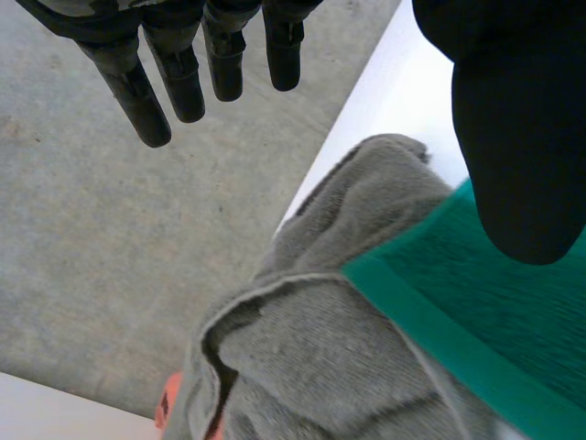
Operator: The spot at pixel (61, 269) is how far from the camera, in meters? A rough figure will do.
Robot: 0.54 meters
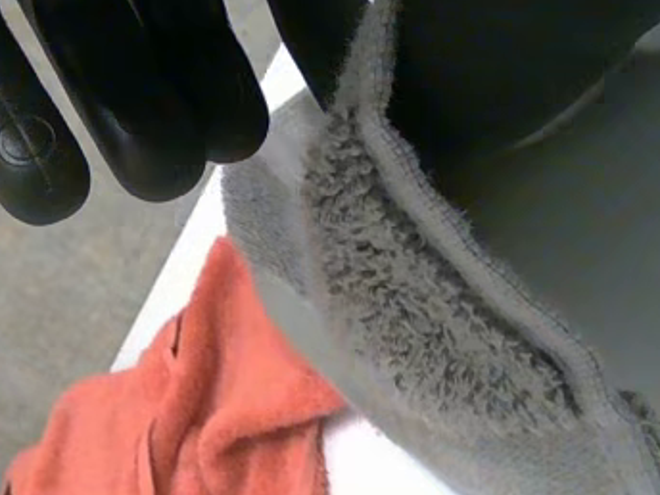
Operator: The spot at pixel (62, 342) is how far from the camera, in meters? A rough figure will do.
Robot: 0.67 meters
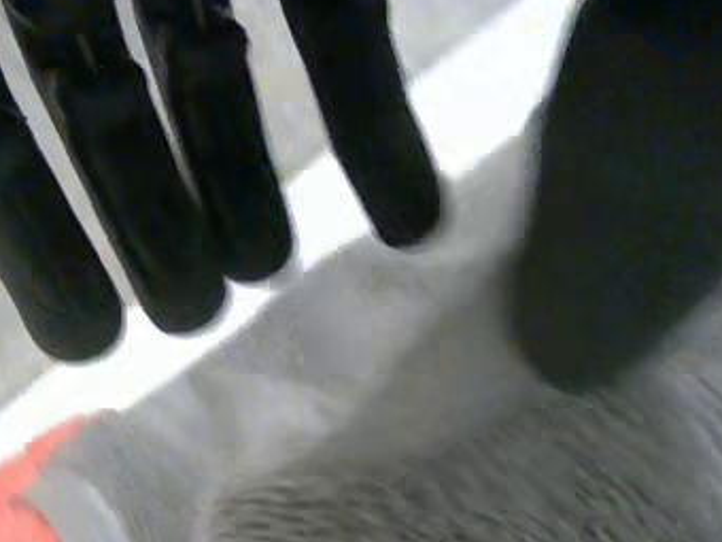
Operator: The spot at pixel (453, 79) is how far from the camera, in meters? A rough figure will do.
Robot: 0.73 meters
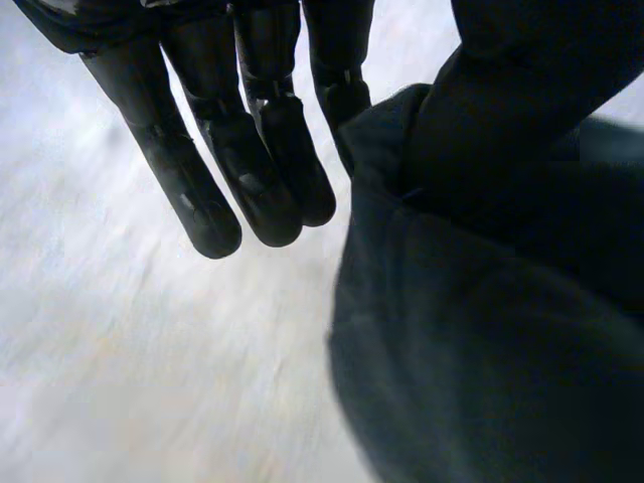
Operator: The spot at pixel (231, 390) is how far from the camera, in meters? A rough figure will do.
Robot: 0.60 meters
